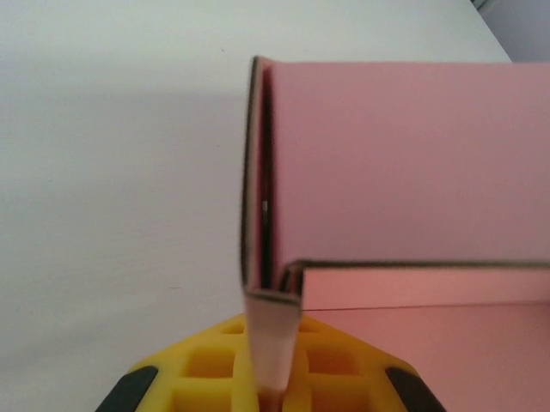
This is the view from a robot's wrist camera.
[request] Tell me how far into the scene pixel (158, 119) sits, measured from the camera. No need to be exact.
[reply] 25 centimeters
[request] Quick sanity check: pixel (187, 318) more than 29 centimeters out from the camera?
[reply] no
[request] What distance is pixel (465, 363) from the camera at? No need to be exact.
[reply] 11 centimeters
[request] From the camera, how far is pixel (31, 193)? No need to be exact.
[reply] 20 centimeters
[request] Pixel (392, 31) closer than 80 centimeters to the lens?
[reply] yes
